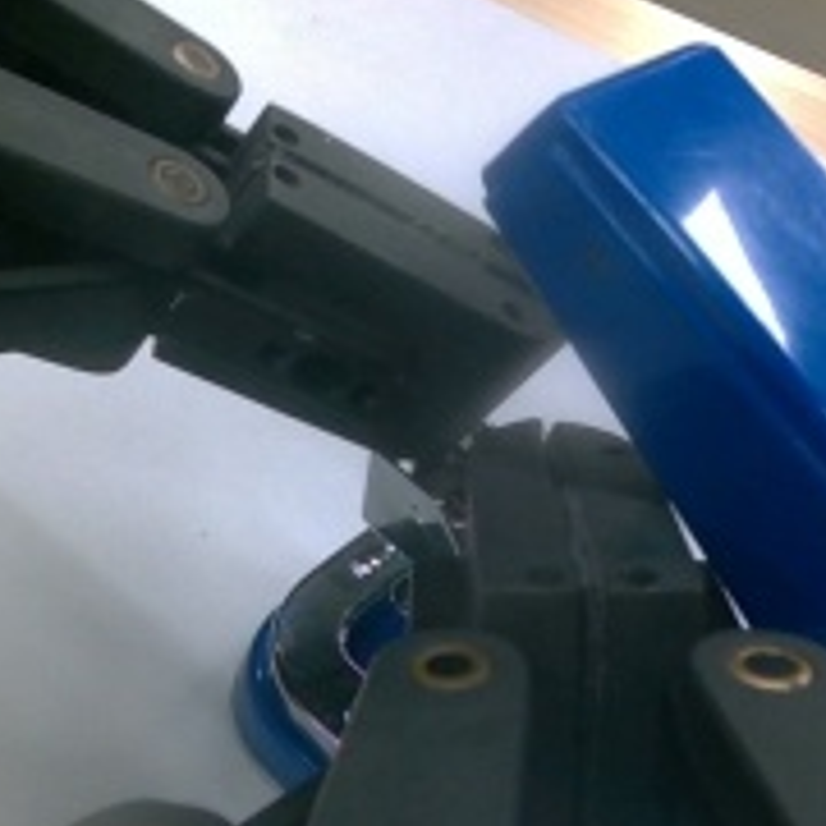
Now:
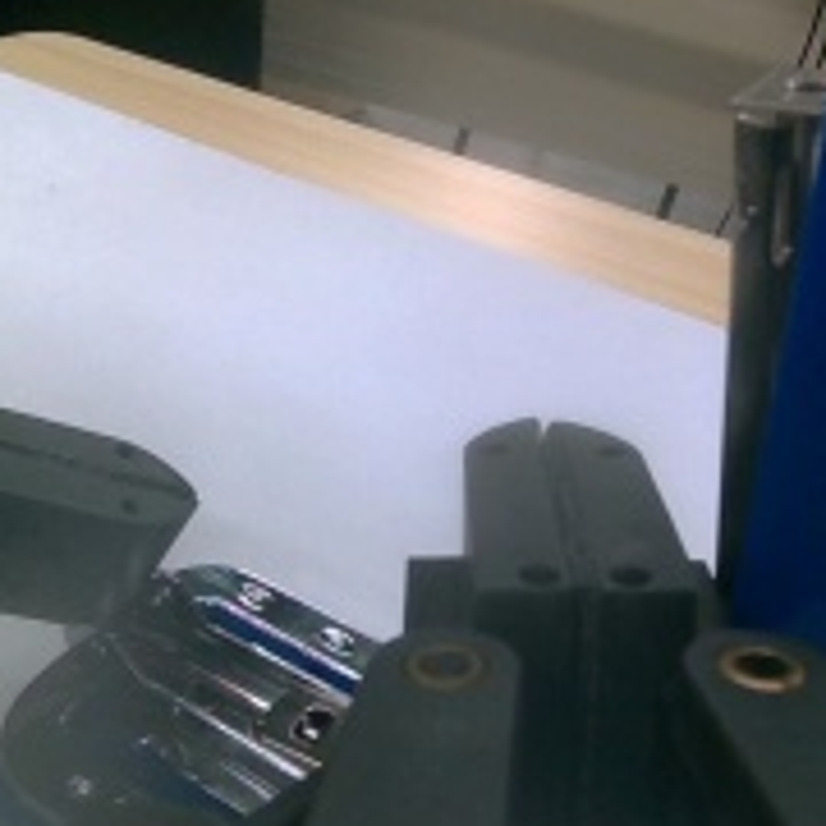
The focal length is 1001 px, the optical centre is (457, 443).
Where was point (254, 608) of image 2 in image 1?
hidden
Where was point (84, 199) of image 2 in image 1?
[350, 35]
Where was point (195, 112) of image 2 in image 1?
out of view
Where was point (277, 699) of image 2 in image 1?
hidden
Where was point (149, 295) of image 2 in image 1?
[418, 151]
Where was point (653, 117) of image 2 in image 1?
out of view
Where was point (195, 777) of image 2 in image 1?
hidden
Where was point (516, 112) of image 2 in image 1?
[749, 14]
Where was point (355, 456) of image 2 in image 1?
hidden
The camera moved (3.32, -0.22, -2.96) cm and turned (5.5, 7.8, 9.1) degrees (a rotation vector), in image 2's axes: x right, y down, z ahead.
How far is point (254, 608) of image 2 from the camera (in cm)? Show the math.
Match in image 1: hidden, so can't triangulate
Depth ~ 16.9 cm
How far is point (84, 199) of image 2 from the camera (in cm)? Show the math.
Match in image 1: (350, 35)
Lens distortion: small
Without the rotation = (350, 35) rotated by (-5.5, -7.8, -9.1) degrees = (160, 166)
Shift in x = 160 - 84 = 76 px
Pixels from centre = 160 - 457 = -297 px
Depth = (focal length * move right - pixels from centre * move ahead) / shift = (1001 * 3.32 - (-297) * (-2.96)) / 76 = (3323.32 - 879.12) / 76 = 2444.2 / 76 = 32.2 cm
